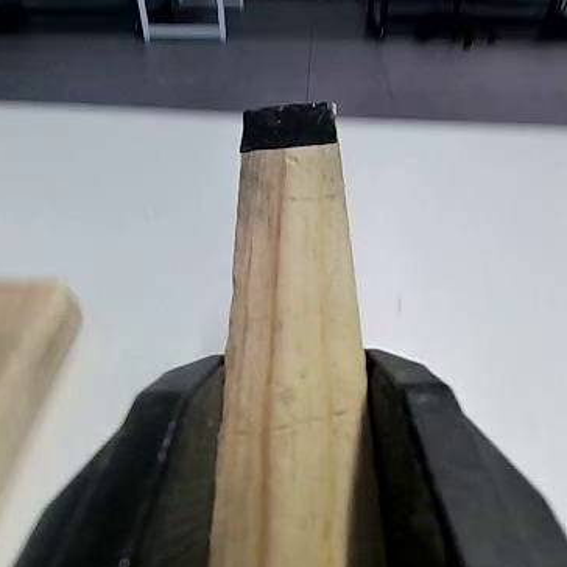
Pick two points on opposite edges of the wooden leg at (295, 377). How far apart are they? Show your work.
Real span ≈ 2.6 cm
Edges: (224, 372), (366, 383)
Span in pixels = √((366 - 224)² + (383 - 372)²) = 142 px
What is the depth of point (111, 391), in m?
0.16
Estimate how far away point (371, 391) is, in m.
0.09
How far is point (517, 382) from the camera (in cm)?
16.0
